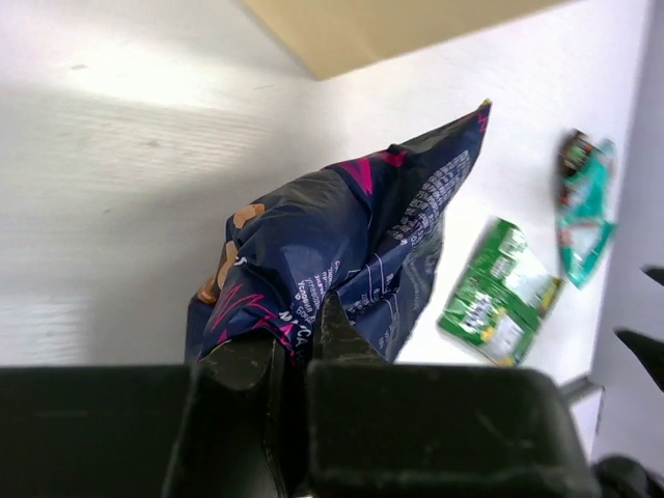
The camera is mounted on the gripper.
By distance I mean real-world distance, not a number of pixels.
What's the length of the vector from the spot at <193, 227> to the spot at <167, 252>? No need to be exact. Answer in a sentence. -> The distance from the spot at <193, 227> to the spot at <167, 252> is 21 millimeters.
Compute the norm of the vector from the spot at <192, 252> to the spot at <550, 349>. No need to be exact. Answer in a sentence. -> distance from the spot at <192, 252> to the spot at <550, 349> is roughly 559 millimeters
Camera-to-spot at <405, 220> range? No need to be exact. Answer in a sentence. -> Seen from the camera, the spot at <405, 220> lies at a depth of 155 millimeters.
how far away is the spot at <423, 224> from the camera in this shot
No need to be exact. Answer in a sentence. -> The distance between the camera and the spot at <423, 224> comes out to 156 millimeters.
